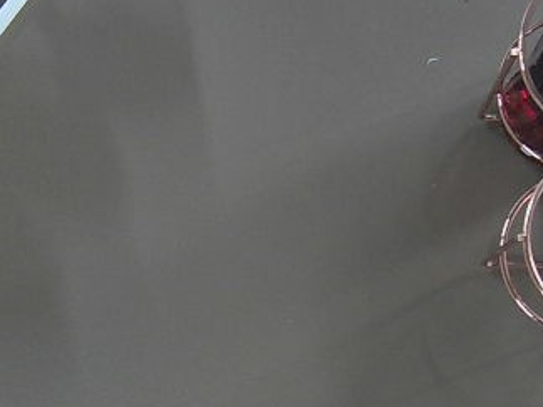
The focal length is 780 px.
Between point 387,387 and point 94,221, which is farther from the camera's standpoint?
point 94,221

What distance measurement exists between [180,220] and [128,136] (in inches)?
2.36

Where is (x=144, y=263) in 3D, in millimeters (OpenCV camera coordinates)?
(-74, 36, 466)

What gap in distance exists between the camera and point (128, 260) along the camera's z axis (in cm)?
46.7

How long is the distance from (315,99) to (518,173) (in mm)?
128

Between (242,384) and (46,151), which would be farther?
(46,151)

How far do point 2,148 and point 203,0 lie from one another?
14.9 cm

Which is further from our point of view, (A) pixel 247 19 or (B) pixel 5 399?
(A) pixel 247 19

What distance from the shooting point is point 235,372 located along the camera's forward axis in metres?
0.45

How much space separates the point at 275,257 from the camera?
458 mm

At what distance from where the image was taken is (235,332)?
1.483 feet

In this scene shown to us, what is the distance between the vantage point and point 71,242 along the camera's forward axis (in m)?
0.47

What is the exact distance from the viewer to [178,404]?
0.45m

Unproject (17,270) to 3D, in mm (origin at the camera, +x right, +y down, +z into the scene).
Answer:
(-148, 40, 473)

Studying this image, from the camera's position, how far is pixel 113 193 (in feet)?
1.56

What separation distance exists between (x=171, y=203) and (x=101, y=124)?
6.4 cm

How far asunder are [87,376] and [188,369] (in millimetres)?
58

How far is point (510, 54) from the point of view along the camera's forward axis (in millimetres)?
420

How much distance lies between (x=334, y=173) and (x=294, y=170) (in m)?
0.02

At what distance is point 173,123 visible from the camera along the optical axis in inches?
18.92

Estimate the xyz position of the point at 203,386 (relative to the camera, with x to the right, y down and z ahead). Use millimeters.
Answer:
(-39, 105, 448)
